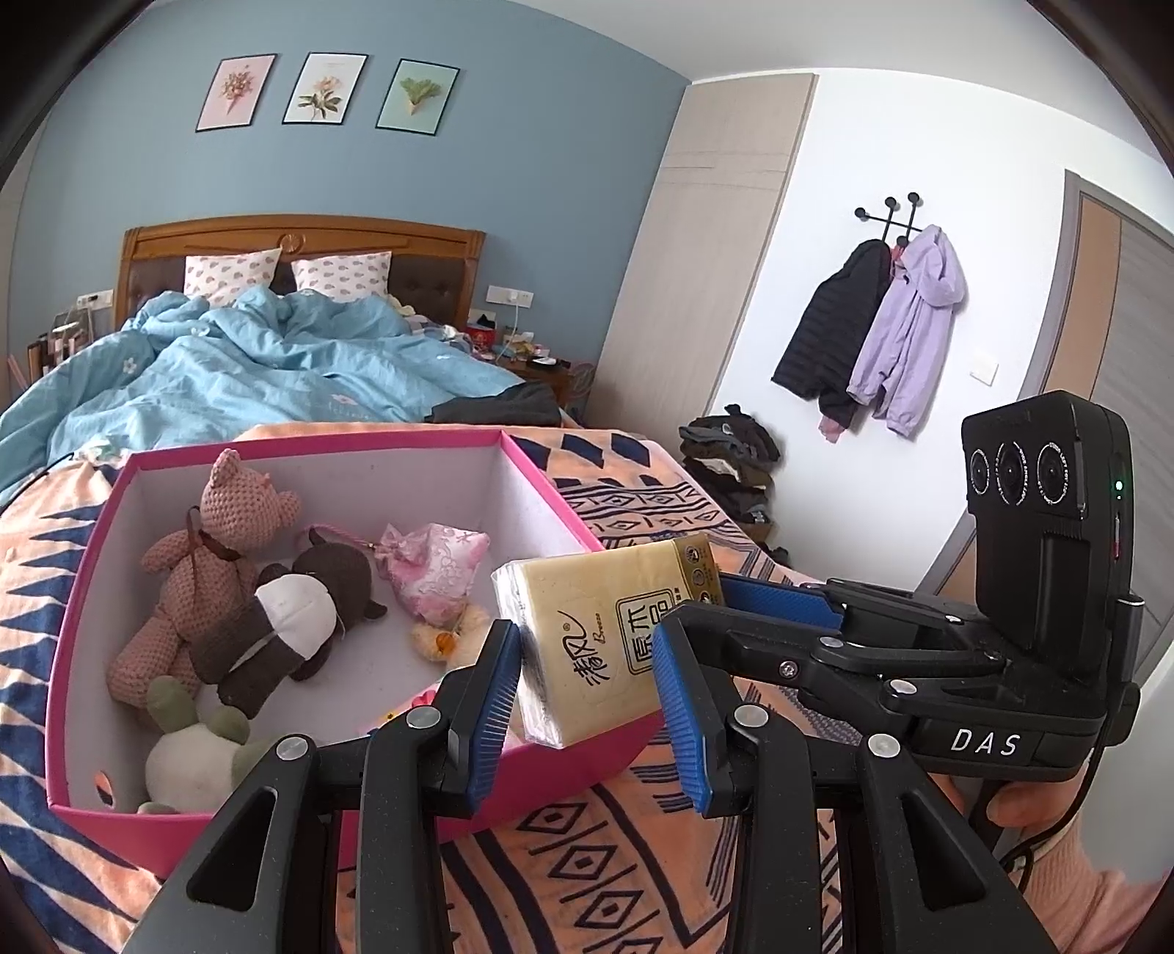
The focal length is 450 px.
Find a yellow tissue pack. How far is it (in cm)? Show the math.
Pixel: (596, 645)
Edge pixels: (602, 550), (630, 722)
Size in pixels = sqrt((630 - 602)^2 + (722 - 550)^2) = 174 px
True size ≈ 5.1 cm
Distance = focal length * true size / size in pixels = 450 * 5.1 / 174 = 13.2 cm
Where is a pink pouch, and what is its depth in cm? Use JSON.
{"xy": [437, 566], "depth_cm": 27.8}
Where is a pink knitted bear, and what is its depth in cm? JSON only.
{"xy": [219, 543], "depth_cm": 20.4}
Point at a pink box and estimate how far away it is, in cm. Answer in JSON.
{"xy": [323, 445], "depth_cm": 26.8}
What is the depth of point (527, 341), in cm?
211.7
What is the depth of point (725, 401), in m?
1.841
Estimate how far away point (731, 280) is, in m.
1.714
